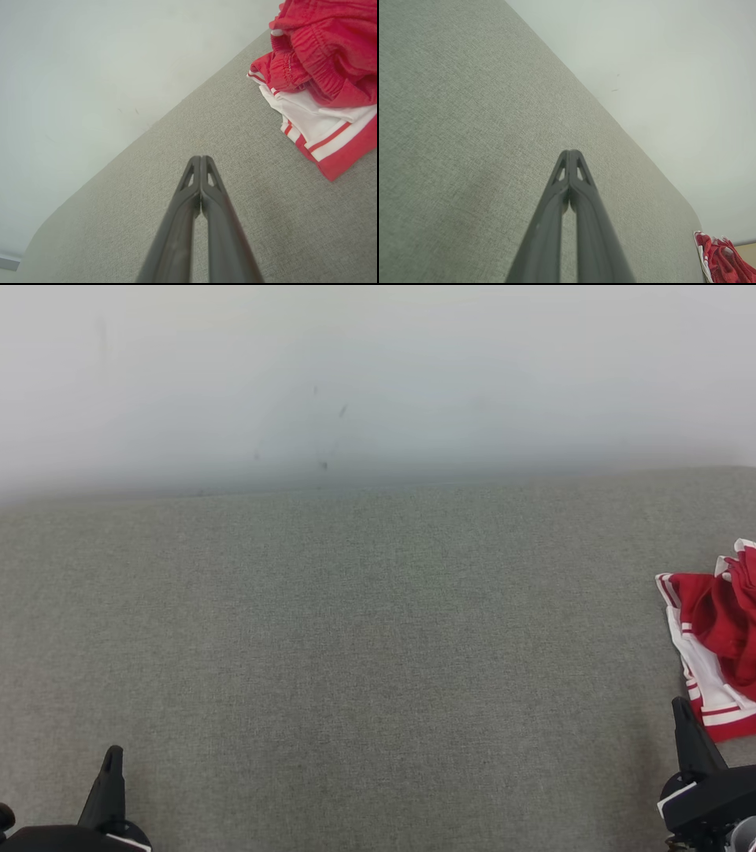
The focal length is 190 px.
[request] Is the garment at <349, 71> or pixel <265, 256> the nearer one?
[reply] The garment at <349, 71> is in front.
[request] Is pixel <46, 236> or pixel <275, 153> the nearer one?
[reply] Pixel <275, 153> is in front.
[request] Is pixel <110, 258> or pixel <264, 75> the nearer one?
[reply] Pixel <264, 75> is in front.
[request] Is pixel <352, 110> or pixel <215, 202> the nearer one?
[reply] Pixel <215, 202> is in front.
